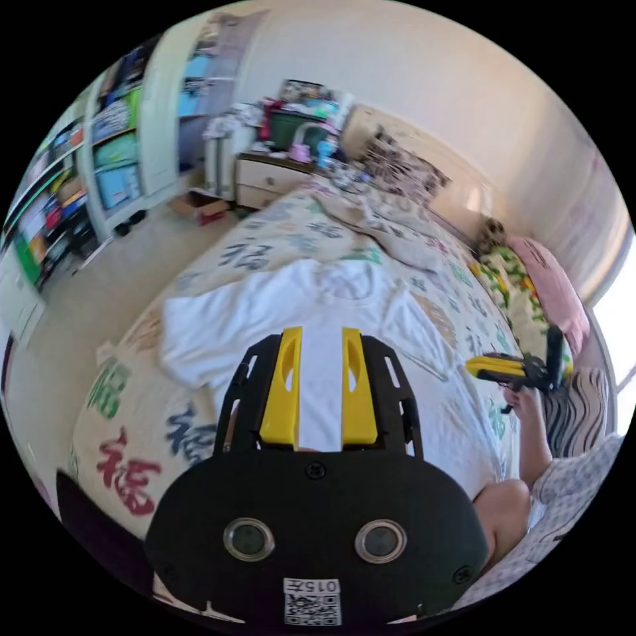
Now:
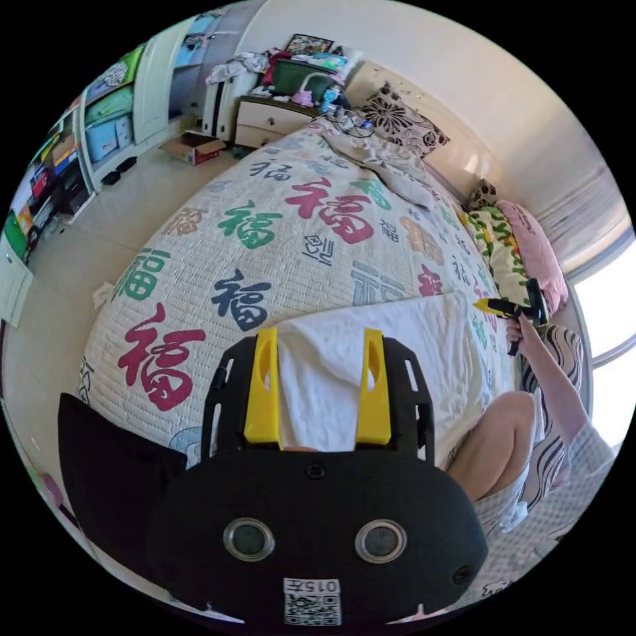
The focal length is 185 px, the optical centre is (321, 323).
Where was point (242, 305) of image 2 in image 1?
[191, 451]
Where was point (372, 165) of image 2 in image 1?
[368, 229]
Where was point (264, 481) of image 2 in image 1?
on the gripper
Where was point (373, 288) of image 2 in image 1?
hidden
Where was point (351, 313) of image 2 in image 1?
hidden
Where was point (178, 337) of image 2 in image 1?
[138, 469]
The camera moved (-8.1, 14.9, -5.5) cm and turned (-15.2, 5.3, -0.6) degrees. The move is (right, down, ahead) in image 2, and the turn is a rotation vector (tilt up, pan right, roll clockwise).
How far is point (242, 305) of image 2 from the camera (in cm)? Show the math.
Match in image 1: (191, 451)
Lens distortion: too large to triangulate
Depth by eye ≈ 25.7 cm
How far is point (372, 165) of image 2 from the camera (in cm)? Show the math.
Match in image 1: (368, 229)
Lens distortion: too large to triangulate
Depth by eye ≈ 57.9 cm
